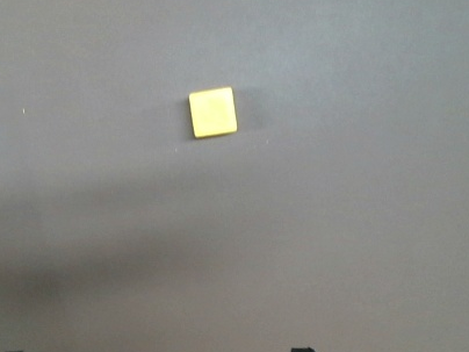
### With the gripper opened to 10 centimeters, will the small bright yellow cube at 213,107 fit between the fingers? Return JSON.
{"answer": true}

### How far does the camera sit from the small bright yellow cube at 213,107, in centimetres? Return JSON.
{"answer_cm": 53.7}

